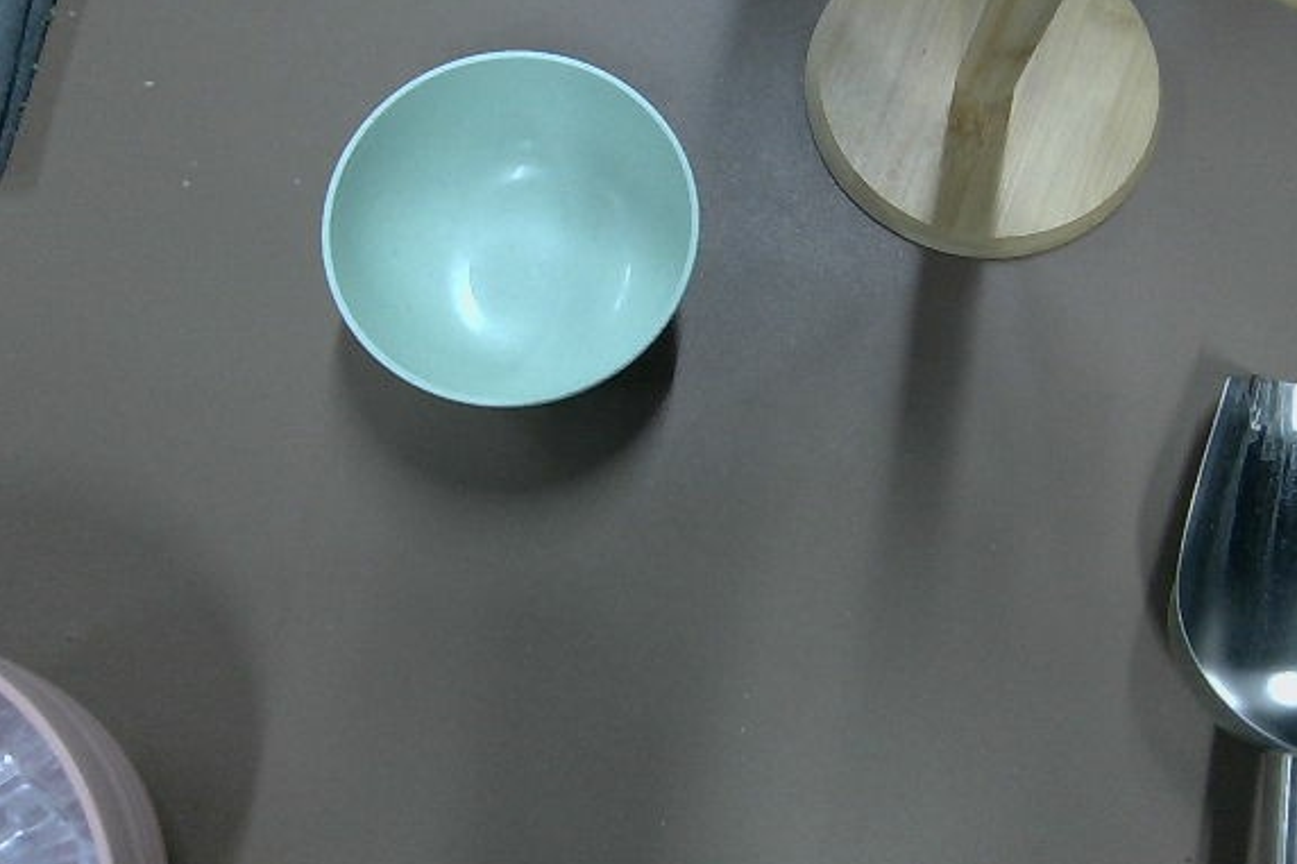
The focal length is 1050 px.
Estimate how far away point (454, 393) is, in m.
0.361
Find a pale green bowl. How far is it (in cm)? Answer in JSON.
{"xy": [509, 232], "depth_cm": 42.3}
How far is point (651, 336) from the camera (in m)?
0.366
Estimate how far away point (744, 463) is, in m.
0.412
